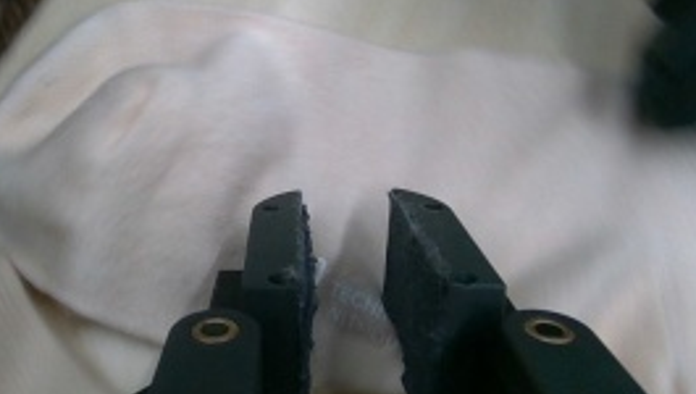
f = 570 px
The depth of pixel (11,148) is four inches.
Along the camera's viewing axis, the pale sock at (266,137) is four inches out.
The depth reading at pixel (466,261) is three inches.
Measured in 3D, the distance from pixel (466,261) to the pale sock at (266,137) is two inches.
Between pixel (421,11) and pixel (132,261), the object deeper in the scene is pixel (421,11).
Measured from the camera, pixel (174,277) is four inches away.
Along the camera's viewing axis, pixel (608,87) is five inches out.
